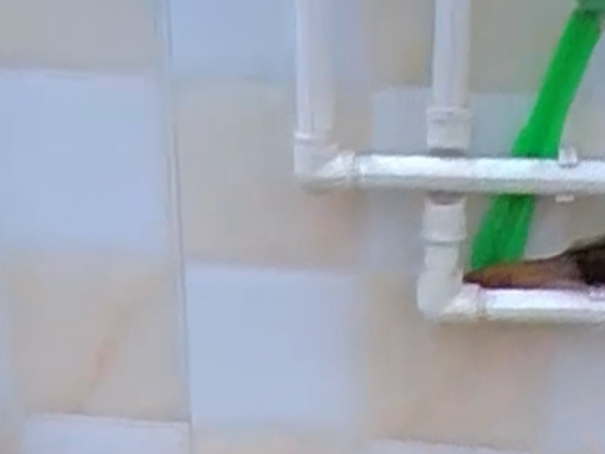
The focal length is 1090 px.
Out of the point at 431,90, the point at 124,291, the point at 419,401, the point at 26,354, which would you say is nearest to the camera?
the point at 431,90

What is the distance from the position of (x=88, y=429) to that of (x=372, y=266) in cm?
28.3

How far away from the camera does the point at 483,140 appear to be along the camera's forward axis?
765 mm

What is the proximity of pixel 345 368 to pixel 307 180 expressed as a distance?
156mm

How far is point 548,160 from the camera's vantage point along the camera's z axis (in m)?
0.748

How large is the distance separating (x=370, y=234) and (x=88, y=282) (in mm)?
272

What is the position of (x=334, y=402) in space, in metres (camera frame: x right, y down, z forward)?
(0.025, 0.137, 0.841)

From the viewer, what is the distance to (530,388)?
2.701 feet

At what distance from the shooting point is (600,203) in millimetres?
736

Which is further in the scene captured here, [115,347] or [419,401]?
[115,347]

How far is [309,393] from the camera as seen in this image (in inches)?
32.99

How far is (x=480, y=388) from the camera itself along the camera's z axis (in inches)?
32.52

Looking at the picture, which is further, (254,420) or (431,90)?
(254,420)

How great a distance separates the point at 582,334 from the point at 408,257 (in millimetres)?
141

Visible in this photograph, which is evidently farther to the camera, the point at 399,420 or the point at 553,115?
the point at 399,420

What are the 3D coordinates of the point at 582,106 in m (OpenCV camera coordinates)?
(0.194, -0.084, 0.748)

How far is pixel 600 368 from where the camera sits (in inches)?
31.58

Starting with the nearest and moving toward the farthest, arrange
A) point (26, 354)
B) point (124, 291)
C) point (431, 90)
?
point (431, 90) → point (124, 291) → point (26, 354)

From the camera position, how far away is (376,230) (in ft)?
2.579

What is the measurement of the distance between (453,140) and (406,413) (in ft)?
0.741

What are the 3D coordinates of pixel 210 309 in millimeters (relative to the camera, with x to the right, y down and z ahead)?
(-68, 62, 821)

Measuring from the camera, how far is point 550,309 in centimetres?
77.7

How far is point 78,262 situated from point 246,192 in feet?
0.653
